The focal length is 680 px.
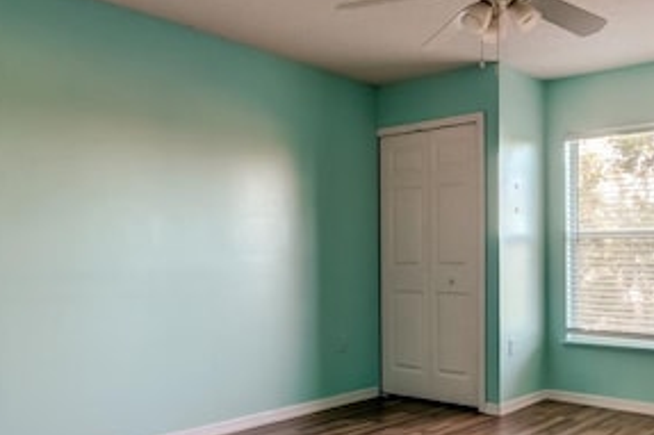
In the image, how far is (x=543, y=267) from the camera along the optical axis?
5.46 meters

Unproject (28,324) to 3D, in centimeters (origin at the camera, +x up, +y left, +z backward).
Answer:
(-55, 152, -354)

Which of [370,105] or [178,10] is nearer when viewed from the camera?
[178,10]

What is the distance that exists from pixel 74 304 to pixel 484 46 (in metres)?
3.10

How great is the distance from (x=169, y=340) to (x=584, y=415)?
2.97m

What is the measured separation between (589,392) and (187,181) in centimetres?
343

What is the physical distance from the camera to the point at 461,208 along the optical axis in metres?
5.19

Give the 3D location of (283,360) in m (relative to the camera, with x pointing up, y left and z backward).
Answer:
(-1.02, 0.30, -4.89)

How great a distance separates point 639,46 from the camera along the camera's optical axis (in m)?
4.62

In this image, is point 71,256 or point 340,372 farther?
point 340,372

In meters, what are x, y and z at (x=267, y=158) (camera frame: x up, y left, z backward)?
(0.42, 0.41, -4.86)

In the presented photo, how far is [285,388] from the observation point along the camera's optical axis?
16.0 feet

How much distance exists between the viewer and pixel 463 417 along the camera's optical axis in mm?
4835

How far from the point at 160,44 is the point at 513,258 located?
2921mm

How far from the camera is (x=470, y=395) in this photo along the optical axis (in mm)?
5089

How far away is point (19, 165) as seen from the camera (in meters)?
3.53

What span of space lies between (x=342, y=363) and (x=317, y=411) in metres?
0.45

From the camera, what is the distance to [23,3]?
358 cm

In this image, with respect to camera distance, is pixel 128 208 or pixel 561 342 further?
pixel 561 342

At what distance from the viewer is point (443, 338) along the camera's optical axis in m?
5.27

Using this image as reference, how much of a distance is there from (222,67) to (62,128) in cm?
123
